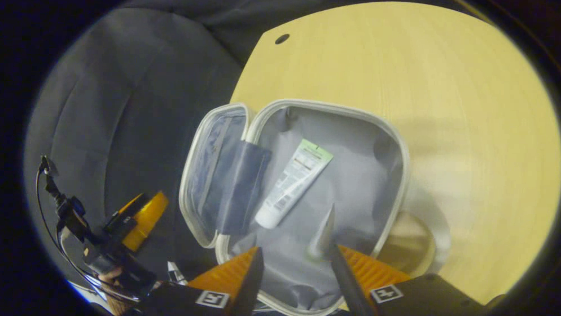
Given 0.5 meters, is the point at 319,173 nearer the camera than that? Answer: yep
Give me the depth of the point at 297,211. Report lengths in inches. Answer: about 10.0 inches
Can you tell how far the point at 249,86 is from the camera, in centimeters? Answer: about 45.6 centimeters
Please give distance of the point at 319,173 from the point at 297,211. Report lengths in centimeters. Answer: about 6.8 centimeters
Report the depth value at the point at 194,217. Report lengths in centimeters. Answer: about 37.6 centimeters
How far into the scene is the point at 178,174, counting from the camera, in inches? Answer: about 37.1 inches
